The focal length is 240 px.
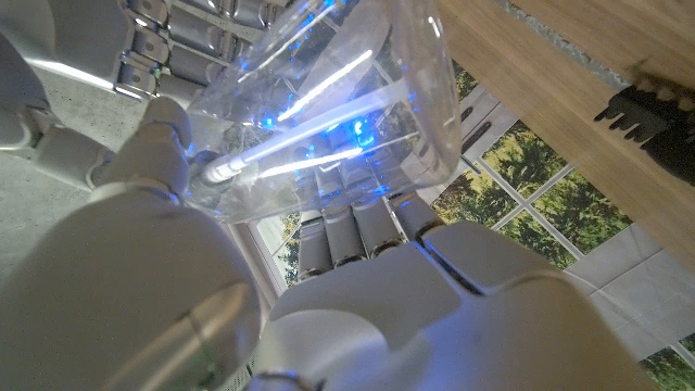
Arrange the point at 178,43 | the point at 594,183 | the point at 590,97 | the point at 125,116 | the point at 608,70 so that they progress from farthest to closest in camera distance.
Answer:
the point at 125,116, the point at 594,183, the point at 590,97, the point at 608,70, the point at 178,43

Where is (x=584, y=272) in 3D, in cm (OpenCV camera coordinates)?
(41.4, 11.1, 41.3)

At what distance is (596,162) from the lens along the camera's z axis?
13.39 inches

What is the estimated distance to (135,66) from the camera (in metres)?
0.150

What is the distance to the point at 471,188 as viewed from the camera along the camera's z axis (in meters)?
0.497

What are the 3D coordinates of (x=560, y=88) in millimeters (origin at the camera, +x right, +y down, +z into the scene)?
(254, -120, 281)

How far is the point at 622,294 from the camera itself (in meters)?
0.392

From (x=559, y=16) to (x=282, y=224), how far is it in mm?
700

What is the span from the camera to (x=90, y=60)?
137mm

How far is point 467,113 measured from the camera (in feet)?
1.637

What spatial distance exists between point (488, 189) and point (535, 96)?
0.184 meters

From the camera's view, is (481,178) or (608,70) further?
(481,178)

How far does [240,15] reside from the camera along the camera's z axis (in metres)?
0.162

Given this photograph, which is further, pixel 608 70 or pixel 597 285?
pixel 597 285

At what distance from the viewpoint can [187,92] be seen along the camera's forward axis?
0.164 m

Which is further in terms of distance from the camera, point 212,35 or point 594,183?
point 594,183

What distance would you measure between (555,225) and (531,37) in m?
0.322

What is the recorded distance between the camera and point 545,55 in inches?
10.22

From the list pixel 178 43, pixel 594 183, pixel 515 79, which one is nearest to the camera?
pixel 178 43

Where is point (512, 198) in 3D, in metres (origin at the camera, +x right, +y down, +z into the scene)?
(0.325, -0.005, 0.464)

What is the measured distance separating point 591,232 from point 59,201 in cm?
141.2

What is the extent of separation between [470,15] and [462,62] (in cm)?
16.9

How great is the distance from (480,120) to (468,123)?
22 millimetres
